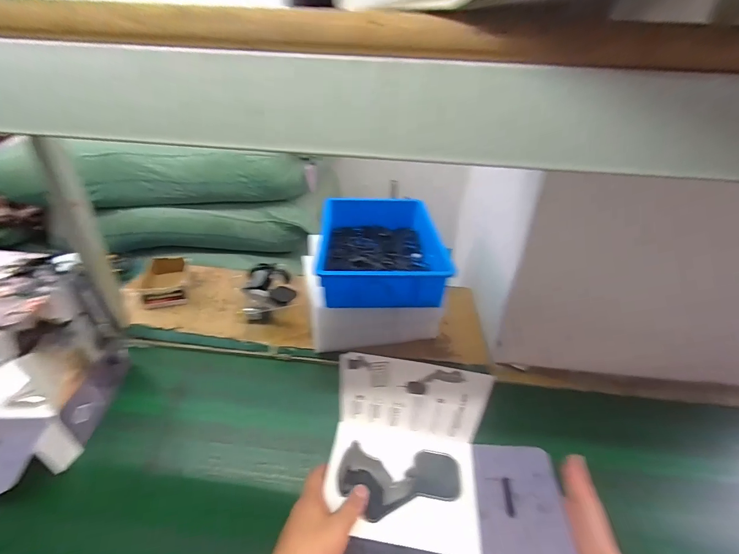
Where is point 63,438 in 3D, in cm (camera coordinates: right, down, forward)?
(-46.6, 24.6, 54.7)

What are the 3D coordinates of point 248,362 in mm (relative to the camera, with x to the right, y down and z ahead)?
(-263, 185, 781)

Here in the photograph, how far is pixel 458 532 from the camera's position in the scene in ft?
1.419

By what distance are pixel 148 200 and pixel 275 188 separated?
68.4 cm

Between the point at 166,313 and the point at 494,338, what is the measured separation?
2.573 ft

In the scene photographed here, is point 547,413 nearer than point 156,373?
No

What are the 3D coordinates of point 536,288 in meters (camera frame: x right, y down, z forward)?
(0.434, 0.031, 0.933)

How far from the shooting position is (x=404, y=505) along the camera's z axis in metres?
0.456

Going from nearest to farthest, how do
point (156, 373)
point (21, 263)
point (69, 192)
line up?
point (69, 192) < point (156, 373) < point (21, 263)

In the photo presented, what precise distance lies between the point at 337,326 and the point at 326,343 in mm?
47

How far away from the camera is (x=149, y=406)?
68.4cm

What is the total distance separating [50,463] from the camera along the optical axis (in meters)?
0.524

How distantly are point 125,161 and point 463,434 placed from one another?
1681mm

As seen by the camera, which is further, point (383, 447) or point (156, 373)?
point (156, 373)

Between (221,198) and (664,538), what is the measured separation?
71.74 inches

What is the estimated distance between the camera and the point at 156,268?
98.4cm

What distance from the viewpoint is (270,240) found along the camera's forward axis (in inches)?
69.67

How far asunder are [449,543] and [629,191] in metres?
0.655

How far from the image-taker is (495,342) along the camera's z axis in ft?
2.618

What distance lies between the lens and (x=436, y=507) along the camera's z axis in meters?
0.453

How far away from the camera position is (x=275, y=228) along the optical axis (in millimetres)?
1753

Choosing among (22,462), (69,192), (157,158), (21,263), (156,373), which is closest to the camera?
(22,462)

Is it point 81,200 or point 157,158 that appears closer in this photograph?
point 81,200
